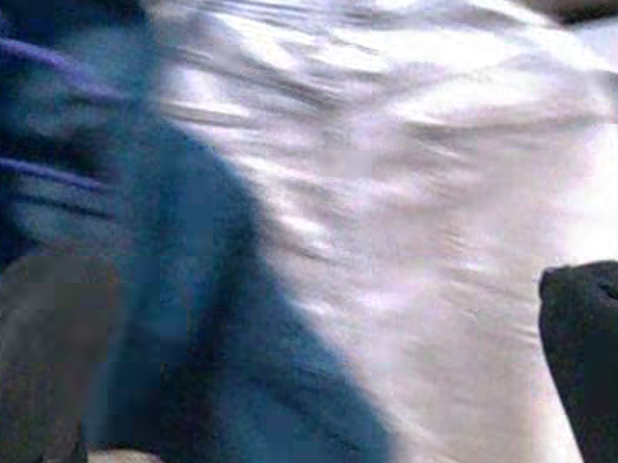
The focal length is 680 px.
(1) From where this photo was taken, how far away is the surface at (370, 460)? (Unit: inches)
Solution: Around 17.1 inches.
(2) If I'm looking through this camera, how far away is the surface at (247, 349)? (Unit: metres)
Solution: 0.420 metres, roughly.
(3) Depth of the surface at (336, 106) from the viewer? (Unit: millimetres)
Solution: Looks like 448 millimetres.
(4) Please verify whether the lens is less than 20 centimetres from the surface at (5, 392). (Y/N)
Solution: Y.
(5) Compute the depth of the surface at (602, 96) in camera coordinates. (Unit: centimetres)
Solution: 39.3 centimetres or so.
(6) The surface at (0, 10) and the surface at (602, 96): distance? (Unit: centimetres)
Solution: It comes to 34.0 centimetres.
